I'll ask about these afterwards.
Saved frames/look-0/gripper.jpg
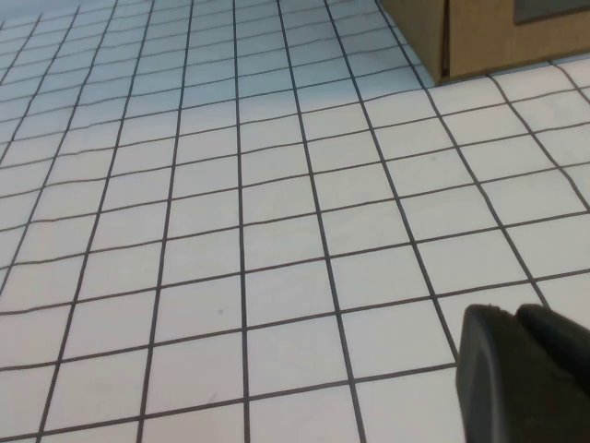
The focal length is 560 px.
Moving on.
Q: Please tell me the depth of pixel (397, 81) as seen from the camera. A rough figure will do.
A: 42 cm.
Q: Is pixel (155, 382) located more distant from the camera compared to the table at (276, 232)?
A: No.
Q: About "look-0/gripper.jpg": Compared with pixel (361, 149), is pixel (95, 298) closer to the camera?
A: Yes.
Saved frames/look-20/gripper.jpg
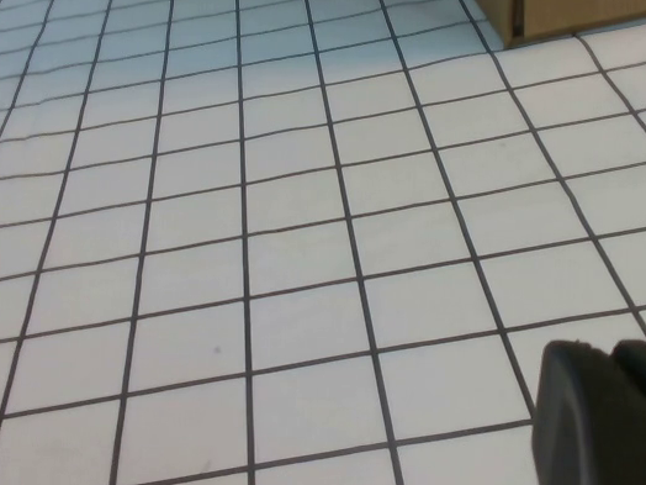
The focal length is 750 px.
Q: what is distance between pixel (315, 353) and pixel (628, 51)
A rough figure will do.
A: 24 cm.
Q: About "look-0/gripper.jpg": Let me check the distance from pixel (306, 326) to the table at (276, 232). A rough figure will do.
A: 7 cm.
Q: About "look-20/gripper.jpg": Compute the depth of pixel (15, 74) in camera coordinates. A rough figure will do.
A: 47 cm.
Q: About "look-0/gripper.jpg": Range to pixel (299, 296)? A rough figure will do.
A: 28 cm.
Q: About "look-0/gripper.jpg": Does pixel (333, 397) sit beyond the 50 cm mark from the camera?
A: No.
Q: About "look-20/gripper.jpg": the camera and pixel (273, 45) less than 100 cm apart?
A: Yes.
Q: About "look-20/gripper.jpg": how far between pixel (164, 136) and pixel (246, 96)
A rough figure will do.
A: 5 cm.
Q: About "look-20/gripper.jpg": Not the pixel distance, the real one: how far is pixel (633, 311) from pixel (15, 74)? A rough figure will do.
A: 39 cm.
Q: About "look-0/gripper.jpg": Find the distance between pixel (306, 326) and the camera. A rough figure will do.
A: 27 cm.
